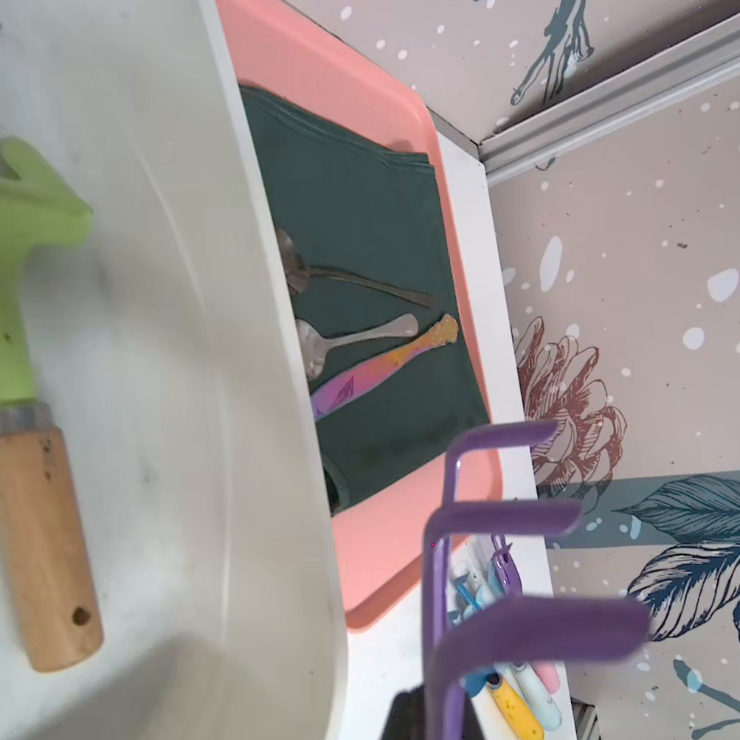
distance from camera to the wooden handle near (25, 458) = 16.7 cm
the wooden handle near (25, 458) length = 7.8 cm
